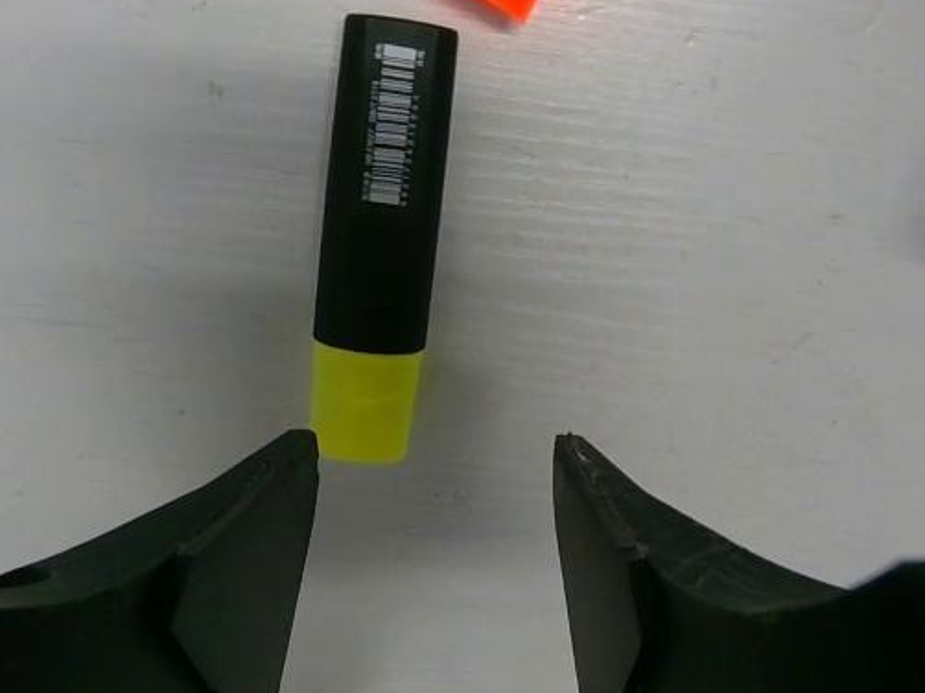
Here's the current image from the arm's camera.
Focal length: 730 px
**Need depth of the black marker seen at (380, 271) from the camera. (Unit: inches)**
roughly 6.5 inches

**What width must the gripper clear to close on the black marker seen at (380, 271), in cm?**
roughly 2.6 centimeters

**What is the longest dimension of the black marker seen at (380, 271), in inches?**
roughly 4.1 inches

